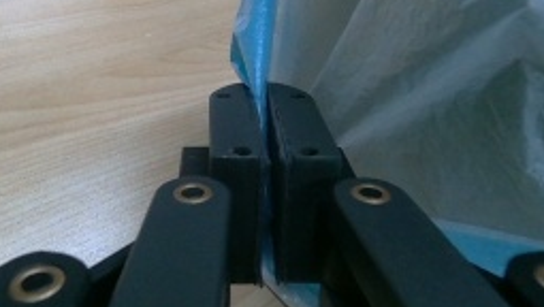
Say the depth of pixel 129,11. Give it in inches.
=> 10 inches
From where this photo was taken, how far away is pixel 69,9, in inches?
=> 9 inches
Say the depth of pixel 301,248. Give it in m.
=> 0.09 meters
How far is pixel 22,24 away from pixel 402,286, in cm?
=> 23 centimeters
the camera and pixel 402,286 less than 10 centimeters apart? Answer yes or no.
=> Yes
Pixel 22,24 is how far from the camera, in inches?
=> 9 inches
